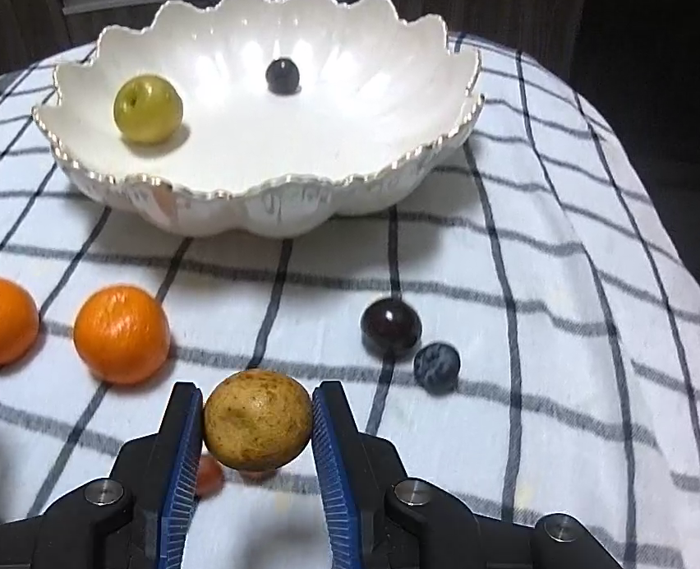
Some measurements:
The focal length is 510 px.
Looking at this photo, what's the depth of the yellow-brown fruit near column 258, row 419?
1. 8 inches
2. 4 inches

2.

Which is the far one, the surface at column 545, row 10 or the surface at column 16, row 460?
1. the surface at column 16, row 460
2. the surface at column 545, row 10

2.

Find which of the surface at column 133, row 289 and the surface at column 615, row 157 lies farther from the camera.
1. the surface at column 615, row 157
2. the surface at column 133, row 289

1.

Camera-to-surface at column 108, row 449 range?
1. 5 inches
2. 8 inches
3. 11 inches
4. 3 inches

2.

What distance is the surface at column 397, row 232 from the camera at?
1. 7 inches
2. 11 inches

2.

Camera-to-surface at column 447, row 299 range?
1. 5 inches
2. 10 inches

2.

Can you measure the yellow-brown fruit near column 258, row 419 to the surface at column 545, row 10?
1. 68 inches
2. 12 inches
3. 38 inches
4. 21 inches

3.

